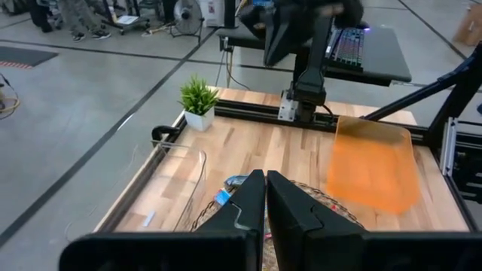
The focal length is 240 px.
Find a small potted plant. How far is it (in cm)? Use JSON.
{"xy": [198, 101], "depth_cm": 68.1}
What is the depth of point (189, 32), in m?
3.75
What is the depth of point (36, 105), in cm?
240.8
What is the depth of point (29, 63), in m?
3.10
